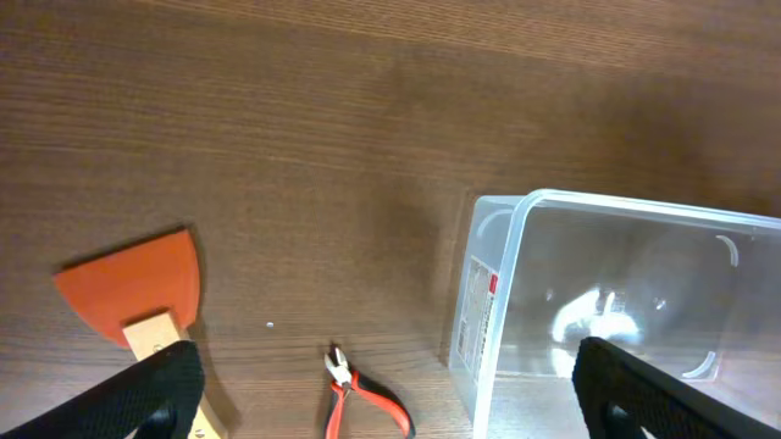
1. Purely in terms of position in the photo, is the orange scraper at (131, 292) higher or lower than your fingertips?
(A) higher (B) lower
A
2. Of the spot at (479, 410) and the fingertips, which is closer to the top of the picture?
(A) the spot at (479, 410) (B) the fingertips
B
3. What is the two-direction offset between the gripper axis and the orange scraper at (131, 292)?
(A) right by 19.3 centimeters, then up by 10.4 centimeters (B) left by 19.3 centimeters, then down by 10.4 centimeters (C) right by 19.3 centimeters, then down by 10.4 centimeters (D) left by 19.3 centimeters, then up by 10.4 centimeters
B
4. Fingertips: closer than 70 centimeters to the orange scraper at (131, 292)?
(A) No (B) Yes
B
